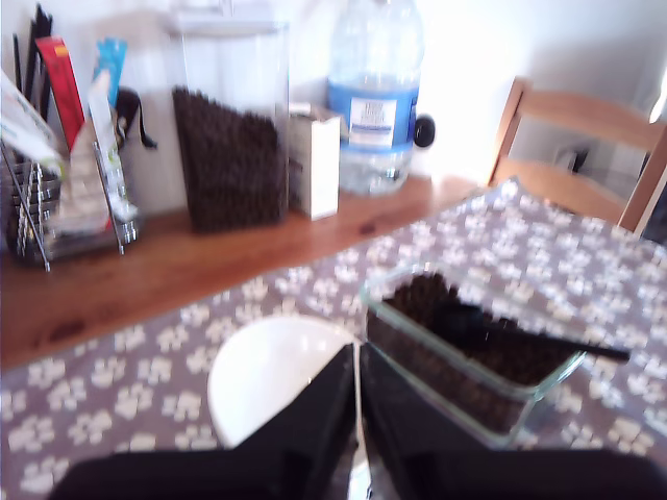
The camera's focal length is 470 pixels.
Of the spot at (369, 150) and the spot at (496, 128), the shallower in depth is the spot at (369, 150).
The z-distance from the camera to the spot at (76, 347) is 0.46m.
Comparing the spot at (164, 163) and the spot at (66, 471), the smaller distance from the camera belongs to the spot at (66, 471).
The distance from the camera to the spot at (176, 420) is 0.39m.
